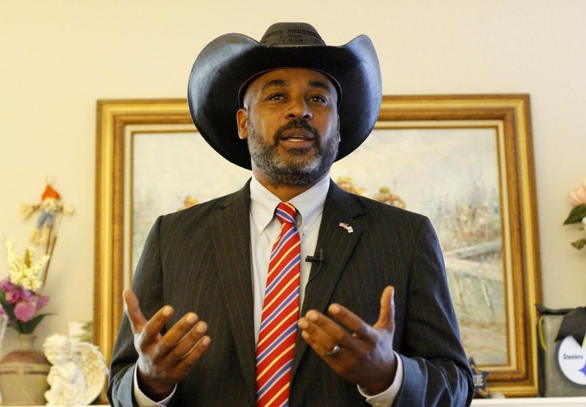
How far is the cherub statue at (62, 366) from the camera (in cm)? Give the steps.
Opposite edges: (62, 334), (65, 406)
Real size ≈ 24.3 cm
Apparent size = √((65 − 62)² + (406 − 334)²) = 72 px
Focal length ≈ 850 px
Depth = focal length × real size ÷ apparent size = 850 × 24.3 ÷ 72 = 286.9 cm
